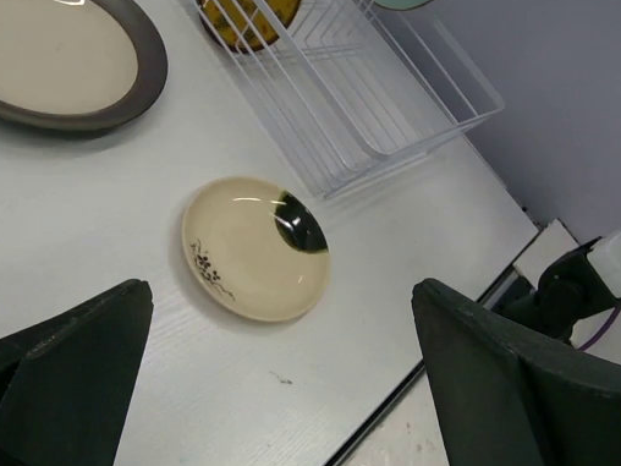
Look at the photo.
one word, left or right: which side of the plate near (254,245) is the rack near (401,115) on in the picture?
right
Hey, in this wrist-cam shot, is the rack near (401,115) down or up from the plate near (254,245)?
up
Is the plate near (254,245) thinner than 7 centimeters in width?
no
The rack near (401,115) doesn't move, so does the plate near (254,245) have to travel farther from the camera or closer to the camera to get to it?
farther
